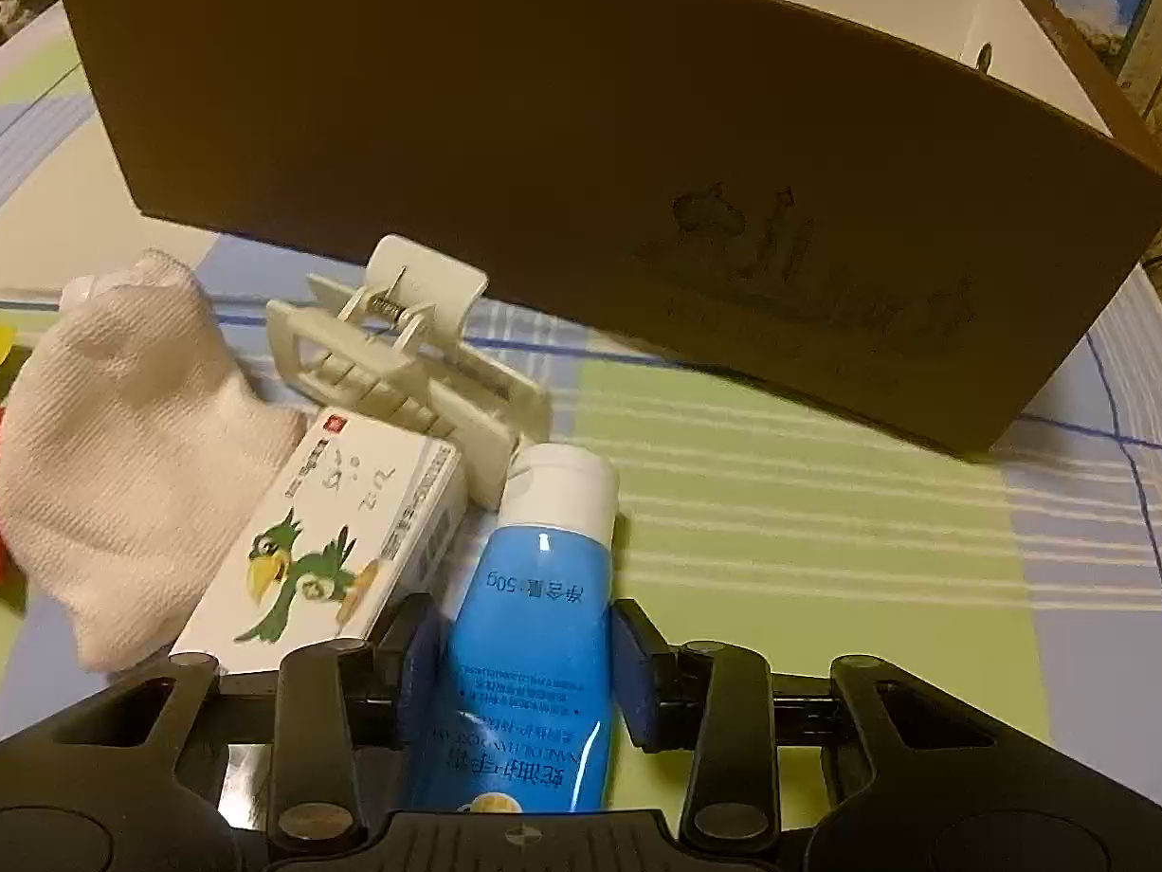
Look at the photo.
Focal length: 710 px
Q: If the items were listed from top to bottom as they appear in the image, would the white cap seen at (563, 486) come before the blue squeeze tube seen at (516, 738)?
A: Yes
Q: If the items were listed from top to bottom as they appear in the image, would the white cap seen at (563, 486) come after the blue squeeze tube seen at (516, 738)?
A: No
